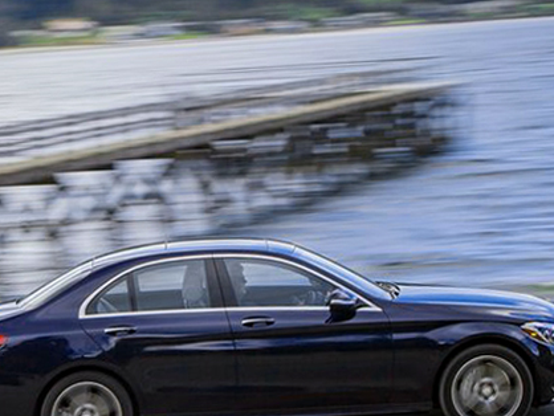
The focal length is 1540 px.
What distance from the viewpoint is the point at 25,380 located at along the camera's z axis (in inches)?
453

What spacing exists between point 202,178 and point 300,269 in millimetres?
38178

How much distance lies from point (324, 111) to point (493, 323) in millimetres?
45908

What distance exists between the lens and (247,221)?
49.3 m

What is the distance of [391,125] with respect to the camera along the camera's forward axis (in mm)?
64794

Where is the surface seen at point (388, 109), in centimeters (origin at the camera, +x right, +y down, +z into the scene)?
(469, -413, 6474)

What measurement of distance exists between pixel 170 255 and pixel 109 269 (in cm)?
48

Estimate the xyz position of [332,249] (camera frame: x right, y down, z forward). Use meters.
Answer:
(1.42, 1.08, 39.88)

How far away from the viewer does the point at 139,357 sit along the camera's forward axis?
11.6m

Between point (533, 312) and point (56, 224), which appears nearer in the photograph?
point (533, 312)

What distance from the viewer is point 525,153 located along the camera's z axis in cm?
6636

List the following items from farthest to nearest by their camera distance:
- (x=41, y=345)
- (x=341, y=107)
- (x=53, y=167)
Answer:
1. (x=341, y=107)
2. (x=53, y=167)
3. (x=41, y=345)

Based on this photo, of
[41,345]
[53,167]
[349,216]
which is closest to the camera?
[41,345]

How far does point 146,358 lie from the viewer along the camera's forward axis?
11590mm

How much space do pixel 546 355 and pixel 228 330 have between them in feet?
8.07

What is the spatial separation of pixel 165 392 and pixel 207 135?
36.9m

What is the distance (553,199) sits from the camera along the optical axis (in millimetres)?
48098

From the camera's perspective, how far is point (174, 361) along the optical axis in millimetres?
11619

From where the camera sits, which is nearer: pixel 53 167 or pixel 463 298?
pixel 463 298

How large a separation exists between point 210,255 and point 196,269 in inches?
6.1

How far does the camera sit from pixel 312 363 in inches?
461

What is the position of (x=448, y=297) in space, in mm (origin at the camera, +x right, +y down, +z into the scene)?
(1340, 700, 12050)

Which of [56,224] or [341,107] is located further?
[341,107]
